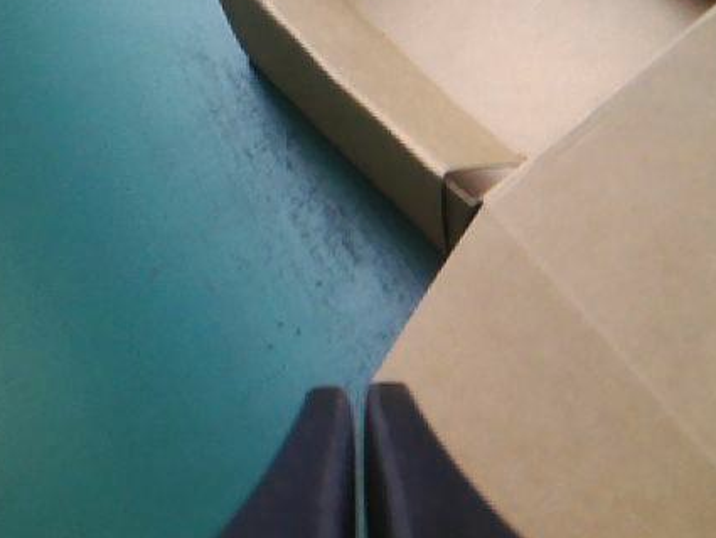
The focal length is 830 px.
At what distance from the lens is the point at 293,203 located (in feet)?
1.538

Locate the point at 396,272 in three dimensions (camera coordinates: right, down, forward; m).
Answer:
(0.021, 0.002, 0.446)

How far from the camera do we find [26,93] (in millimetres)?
519

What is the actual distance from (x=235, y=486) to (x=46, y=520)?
0.096 metres

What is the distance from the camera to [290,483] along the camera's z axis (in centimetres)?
9.0

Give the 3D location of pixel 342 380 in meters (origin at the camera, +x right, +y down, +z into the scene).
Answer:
(-0.008, 0.057, 0.429)

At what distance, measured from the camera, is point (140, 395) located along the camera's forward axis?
439 millimetres

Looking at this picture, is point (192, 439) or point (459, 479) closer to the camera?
point (459, 479)

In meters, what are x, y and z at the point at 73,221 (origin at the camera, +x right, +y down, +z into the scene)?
(-0.165, -0.028, 0.482)

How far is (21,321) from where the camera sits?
46.2cm

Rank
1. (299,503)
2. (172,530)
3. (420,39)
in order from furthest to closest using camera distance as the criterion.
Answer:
1. (420,39)
2. (172,530)
3. (299,503)

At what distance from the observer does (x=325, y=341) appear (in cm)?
43.7

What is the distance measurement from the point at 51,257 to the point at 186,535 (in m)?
0.175

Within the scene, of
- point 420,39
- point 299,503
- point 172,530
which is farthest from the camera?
point 420,39

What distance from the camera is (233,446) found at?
423 millimetres

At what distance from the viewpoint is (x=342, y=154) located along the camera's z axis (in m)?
0.475

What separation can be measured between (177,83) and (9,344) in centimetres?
18.2

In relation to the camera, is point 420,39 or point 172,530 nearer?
point 172,530

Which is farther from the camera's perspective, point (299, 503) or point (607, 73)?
point (607, 73)

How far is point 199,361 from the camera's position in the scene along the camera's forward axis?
1.449 ft

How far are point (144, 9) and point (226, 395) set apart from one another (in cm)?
26.3

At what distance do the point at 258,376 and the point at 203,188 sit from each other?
11.8cm

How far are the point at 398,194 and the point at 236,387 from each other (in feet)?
0.426
